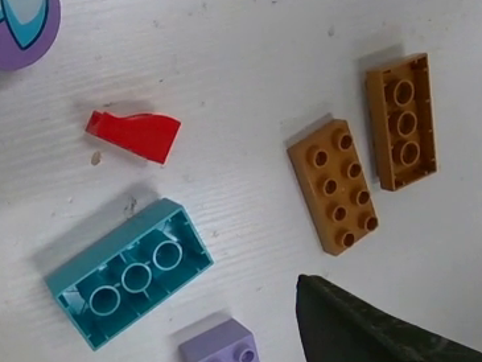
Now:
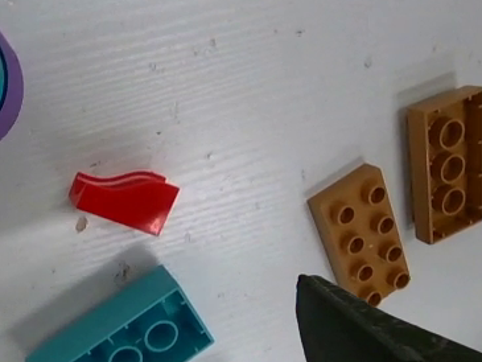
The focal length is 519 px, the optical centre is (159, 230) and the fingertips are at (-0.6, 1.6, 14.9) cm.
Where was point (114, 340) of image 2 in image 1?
[125, 257]
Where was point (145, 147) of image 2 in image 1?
[150, 93]
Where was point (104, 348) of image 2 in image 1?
[118, 264]
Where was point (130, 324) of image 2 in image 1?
[141, 240]
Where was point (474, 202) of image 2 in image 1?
[427, 155]
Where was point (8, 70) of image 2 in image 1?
[49, 0]
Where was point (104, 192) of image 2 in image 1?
[117, 123]
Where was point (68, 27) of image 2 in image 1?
out of view
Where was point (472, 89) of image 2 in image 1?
[417, 55]
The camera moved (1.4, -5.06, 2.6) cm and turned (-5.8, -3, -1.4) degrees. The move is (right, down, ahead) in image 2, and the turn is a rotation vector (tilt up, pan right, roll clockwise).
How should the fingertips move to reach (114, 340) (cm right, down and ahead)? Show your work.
Same point in image 1: (125, 257)
Lens distortion: small
Without the rotation = (125, 257) rotated by (5.8, 3, 1.4) degrees = (152, 204)
Parallax in y = 204 − 340 = -136 px
Pixels from centre = 204 − 230 = -26 px
Depth = (focal length × move down − pixels from centre × move ahead) ÷ parallax = (519 × (-5.06) − (-26) × 2.6) ÷ (-136) = (-2626.14 − (-67.6)) ÷ (-136) = -2558.54 ÷ (-136) = 18.8 cm
Right of the camera = (x − centre x) × depth ÷ focal length = (114 − 159) × 18.8 ÷ 519 = -1.6 cm
Down from the camera = (y − centre y) × depth ÷ focal length = (340 − 230) × 18.8 ÷ 519 = 4.0 cm
Offset = (right, down, depth) − fingertips = (-1.6, 4.0, 18.8) − (-0.6, 1.6, 14.9) = (-1.0, 2.4, 3.9) cm
Would closing now pinch that exact spot? no
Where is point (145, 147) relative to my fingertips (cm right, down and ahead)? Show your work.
Same point in image 1: (150, 93)
Lens distortion: small
Without the rotation = (150, 93) rotated by (5.8, 3, 1.4) degrees = (181, 35)
Parallax in y = 35 − 147 = -112 px
Pixels from centre = 35 − 230 = -195 px
Depth = (focal length × move down − pixels from centre × move ahead) ÷ parallax = (519 × (-5.06) − (-195) × 2.6) ÷ (-112) = (-2626.14 − (-507)) ÷ (-112) = -2119.14 ÷ (-112) = 18.9 cm
Right of the camera = (x − centre x) × depth ÷ focal length = (145 − 159) × 18.9 ÷ 519 = -0.5 cm
Down from the camera = (y − centre y) × depth ÷ focal length = (147 − 230) × 18.9 ÷ 519 = -3.0 cm
Offset = (right, down, depth) − fingertips = (-0.5, -3.0, 18.9) − (-0.6, 1.6, 14.9) = (0.1, -4.6, 4.0) cm
Would closing now pinch that exact spot? no
